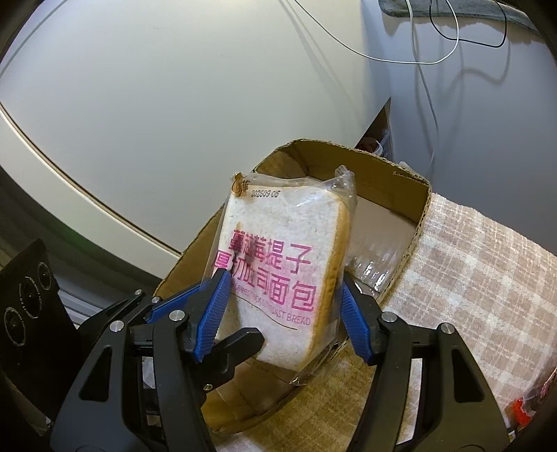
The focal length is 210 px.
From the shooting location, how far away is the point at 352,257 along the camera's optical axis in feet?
0.618

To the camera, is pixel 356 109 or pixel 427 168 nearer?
pixel 356 109

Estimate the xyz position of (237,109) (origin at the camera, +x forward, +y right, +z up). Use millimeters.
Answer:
(237, -52, 136)

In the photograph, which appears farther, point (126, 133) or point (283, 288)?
point (126, 133)

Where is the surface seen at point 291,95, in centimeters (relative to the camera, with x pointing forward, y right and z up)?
(28.0, 1.8, 18.5)

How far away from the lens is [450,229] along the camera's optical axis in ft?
0.511

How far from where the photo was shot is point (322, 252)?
96 millimetres

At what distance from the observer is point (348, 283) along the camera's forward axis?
98 millimetres

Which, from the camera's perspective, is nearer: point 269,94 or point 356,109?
point 269,94

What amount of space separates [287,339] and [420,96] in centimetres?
62.5

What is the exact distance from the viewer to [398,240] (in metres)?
0.175

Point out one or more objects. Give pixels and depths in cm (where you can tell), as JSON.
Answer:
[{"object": "pink checked cloth", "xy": [470, 264]}, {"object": "white panel", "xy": [157, 104], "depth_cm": 17.1}]

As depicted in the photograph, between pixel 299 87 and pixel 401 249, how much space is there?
26.6cm

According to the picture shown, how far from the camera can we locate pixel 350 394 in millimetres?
126

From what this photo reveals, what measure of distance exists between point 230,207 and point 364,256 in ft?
0.414

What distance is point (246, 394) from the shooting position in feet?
0.510

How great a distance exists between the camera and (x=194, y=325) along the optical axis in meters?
0.069

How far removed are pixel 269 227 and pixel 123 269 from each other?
14.67 inches
